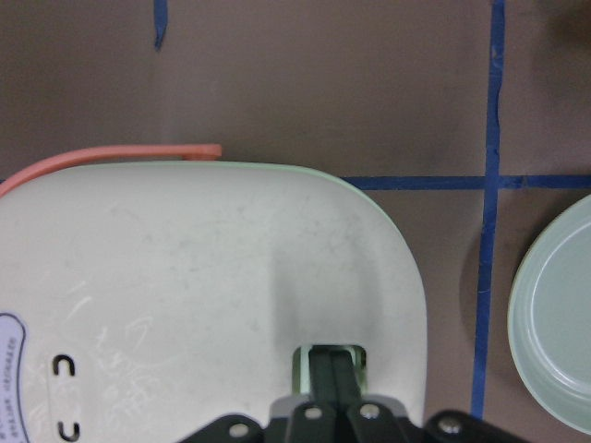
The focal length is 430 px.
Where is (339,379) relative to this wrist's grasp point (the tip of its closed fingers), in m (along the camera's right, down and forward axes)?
(0.001, -0.009, -0.025)

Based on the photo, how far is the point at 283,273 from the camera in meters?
0.173

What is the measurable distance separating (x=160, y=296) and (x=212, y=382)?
0.136 feet

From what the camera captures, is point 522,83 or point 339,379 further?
point 522,83

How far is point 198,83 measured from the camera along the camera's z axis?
1.036ft

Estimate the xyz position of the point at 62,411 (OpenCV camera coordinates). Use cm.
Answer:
(-10.1, 8.1, 17.9)

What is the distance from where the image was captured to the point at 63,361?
0.585ft

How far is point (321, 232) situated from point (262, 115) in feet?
0.561

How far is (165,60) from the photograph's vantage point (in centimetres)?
31.4

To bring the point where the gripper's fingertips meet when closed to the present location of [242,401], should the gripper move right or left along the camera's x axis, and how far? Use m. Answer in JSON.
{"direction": "left", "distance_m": 0.035}

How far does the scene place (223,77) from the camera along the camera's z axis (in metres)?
0.315

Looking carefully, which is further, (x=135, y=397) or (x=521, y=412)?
(x=521, y=412)

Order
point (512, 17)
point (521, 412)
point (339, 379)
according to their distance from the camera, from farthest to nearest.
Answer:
point (521, 412) → point (512, 17) → point (339, 379)

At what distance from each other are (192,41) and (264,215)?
0.200 metres

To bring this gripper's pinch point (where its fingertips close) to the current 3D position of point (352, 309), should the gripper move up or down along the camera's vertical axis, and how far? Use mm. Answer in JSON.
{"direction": "up", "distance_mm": 23}

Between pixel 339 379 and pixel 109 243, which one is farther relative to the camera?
pixel 109 243

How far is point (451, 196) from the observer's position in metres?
0.323

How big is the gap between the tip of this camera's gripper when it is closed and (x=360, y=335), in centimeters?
2.3

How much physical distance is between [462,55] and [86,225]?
273mm

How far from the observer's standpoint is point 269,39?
310 mm

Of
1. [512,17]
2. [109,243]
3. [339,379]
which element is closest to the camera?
[339,379]

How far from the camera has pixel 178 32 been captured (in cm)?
31.1

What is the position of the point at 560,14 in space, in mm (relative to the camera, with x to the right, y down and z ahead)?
(186, -146, 303)

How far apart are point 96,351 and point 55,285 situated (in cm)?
3.2

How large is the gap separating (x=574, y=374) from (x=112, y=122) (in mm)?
403

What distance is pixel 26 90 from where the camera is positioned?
319mm

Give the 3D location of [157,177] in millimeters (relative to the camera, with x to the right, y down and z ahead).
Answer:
(-61, -17, 180)
